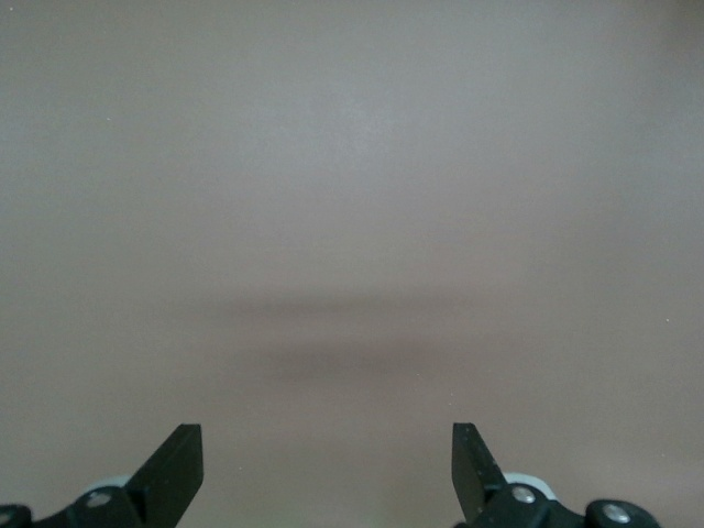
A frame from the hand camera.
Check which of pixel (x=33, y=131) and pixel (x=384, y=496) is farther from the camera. Pixel (x=384, y=496), I'd say.
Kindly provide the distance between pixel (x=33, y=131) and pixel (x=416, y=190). Roughly 51.9 cm in a straight line.
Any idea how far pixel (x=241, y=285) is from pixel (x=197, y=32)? ~33.7 cm
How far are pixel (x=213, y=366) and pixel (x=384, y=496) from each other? roughly 33.6 cm
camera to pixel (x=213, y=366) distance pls Maybe 62.7 cm.
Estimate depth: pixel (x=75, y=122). Roughly 56.2 cm from the viewpoint.
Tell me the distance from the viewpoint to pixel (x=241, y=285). 60.7 cm from the camera.
